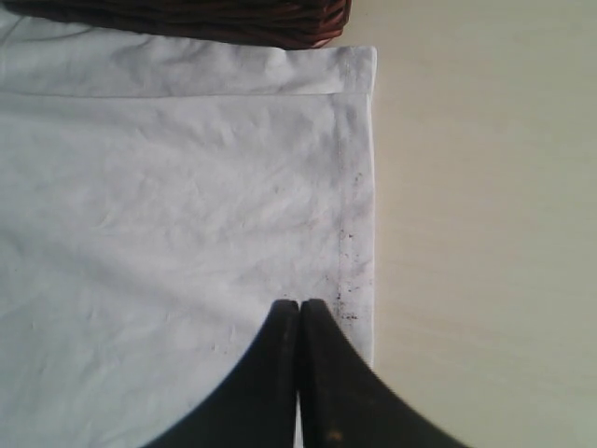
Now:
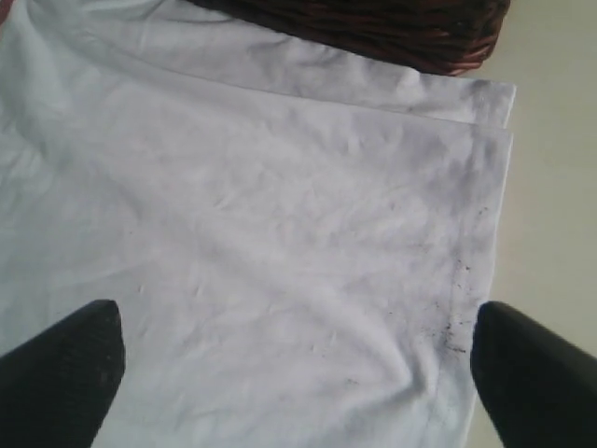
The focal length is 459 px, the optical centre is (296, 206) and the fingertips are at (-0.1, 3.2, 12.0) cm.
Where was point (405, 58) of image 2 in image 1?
[267, 38]
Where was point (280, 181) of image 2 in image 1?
[162, 186]
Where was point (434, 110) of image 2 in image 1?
[303, 85]
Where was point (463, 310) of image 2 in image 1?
[351, 277]
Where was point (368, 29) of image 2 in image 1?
[224, 15]
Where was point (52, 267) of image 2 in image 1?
out of view
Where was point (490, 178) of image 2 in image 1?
[357, 143]
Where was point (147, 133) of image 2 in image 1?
[19, 165]
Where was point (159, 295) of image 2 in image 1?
[52, 328]
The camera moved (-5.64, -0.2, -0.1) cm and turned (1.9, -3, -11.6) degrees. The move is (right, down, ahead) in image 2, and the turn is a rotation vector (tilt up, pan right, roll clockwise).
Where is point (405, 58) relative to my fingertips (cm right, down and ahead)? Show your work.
Match in image 1: (267, 38)
Lens distortion: small
Without the rotation = (267, 38) rotated by (-1.9, 3, 11.6) degrees = (324, 55)
Shift in x = 324 - 405 = -81 px
Pixels from centre = 324 - 296 = 28 px
Depth = (focal length · move right - pixels from centre · move ahead) / shift = (459 · (-5.64) - 28 · (-0.1)) / (-81) = (-2588.76 - (-2.8)) / (-81) = -2585.96 / (-81) = 31.9 cm
Right of the camera = (x - centre x) · depth / focal length = (405 - 296) · 31.9 / 459 = 7.6 cm
Down from the camera = (y - centre y) · depth / focal length = (58 - 206) · 31.9 / 459 = -10.3 cm
Offset = (right, down, depth) - fingertips = (7.6, -10.3, 31.9) - (-0.1, 3.2, 12.0) = (7.7, -13.5, 19.9) cm
Would closing now pinch that exact spot? no
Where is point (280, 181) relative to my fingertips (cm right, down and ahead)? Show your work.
Match in image 1: (162, 186)
Lens distortion: small
Without the rotation = (162, 186) rotated by (-1.9, 3, 11.6) degrees = (193, 178)
Shift in x = 193 - 280 = -87 px
Pixels from centre = 193 - 296 = -103 px
Depth = (focal length · move right - pixels from centre · move ahead) / shift = (459 · (-5.64) - (-103) · (-0.1)) / (-87) = (-2588.76 - 10.3) / (-87) = -2599.06 / (-87) = 29.9 cm
Right of the camera = (x - centre x) · depth / focal length = (280 - 296) · 29.9 / 459 = -1.0 cm
Down from the camera = (y - centre y) · depth / focal length = (181 - 206) · 29.9 / 459 = -1.6 cm
Offset = (right, down, depth) - fingertips = (-1.0, -1.6, 29.9) - (-0.1, 3.2, 12.0) = (-0.9, -4.8, 17.9) cm
Would closing now pinch that exact spot? no
